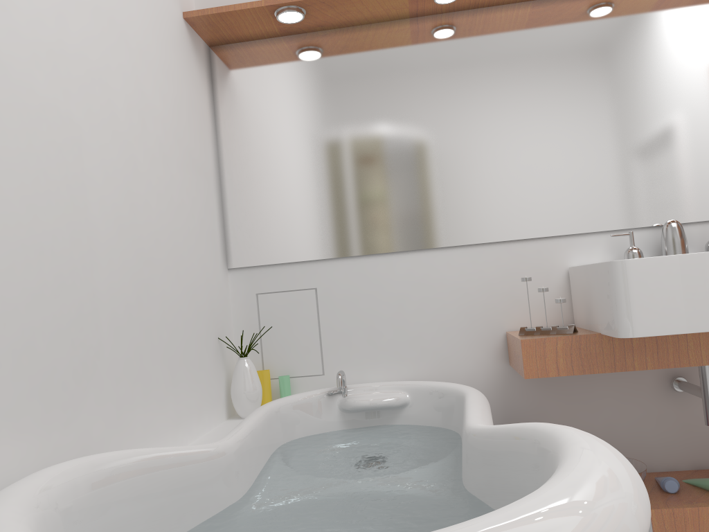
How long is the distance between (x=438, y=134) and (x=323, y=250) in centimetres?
62

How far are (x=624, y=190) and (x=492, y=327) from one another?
2.26ft

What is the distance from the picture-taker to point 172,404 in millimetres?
1776

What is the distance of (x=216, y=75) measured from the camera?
243 cm

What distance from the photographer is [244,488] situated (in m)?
1.51

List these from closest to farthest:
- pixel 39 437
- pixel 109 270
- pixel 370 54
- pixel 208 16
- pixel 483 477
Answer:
pixel 39 437, pixel 483 477, pixel 109 270, pixel 208 16, pixel 370 54

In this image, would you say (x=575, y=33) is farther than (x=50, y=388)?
Yes

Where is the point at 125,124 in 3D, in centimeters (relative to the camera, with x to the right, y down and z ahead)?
(-62, -38, 166)

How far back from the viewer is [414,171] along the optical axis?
2.32 meters

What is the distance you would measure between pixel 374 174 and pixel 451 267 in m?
0.46

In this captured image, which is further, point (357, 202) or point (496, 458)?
point (357, 202)

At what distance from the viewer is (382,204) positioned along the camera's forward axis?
233 centimetres

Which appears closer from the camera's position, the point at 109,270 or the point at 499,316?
the point at 109,270

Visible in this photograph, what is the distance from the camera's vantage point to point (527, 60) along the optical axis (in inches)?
90.0

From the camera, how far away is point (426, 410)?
210 centimetres

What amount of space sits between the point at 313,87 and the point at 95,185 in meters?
1.13

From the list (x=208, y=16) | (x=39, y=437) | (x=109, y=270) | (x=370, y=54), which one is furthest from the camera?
(x=370, y=54)

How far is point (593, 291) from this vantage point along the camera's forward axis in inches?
76.0

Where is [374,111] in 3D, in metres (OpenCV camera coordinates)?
(0.08, -0.59, 2.35)

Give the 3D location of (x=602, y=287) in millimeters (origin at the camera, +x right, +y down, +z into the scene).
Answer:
(736, 63, 1826)

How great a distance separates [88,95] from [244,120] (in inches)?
38.0

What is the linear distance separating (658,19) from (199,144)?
5.67 ft

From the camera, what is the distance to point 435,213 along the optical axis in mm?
2306
